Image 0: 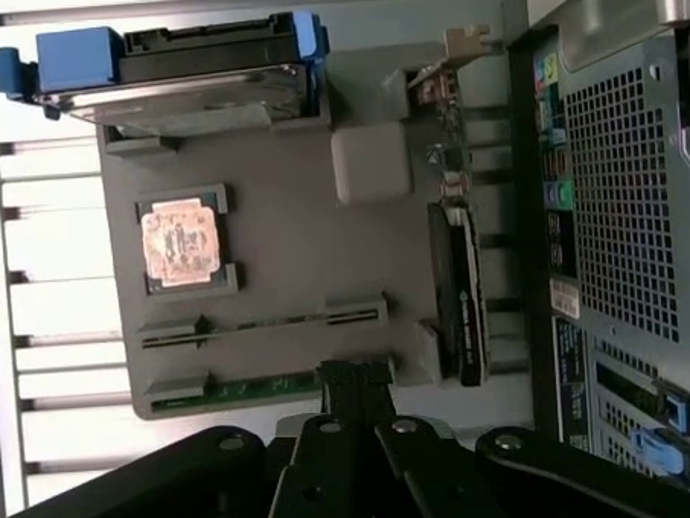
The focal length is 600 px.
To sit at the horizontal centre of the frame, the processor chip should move right.
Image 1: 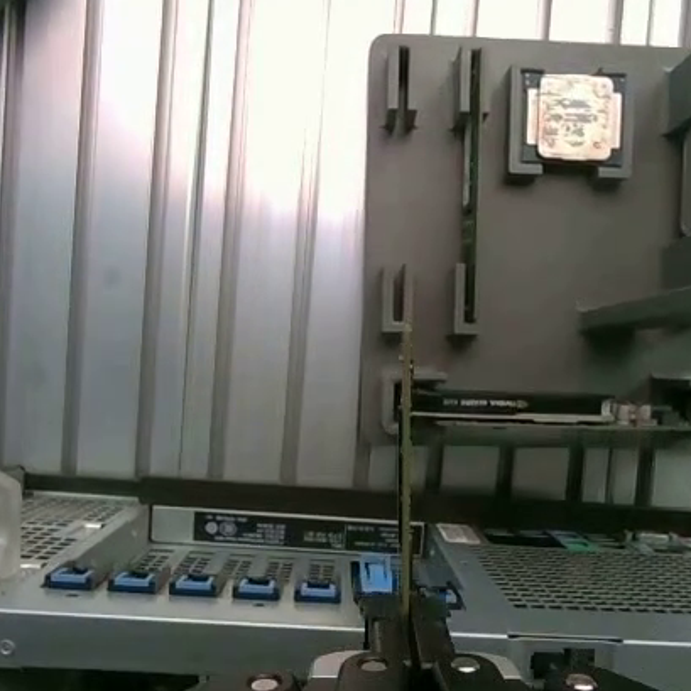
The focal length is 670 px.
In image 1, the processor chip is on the right.
